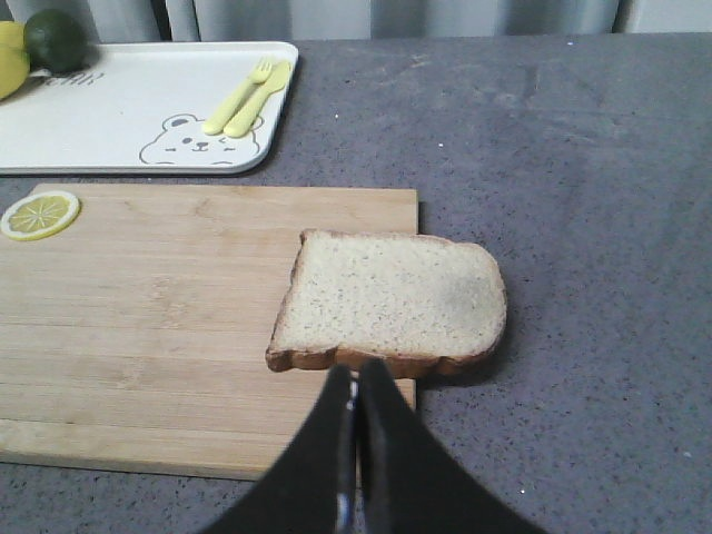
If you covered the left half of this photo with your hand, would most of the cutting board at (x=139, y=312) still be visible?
no
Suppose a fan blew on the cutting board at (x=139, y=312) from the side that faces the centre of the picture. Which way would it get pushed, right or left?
left
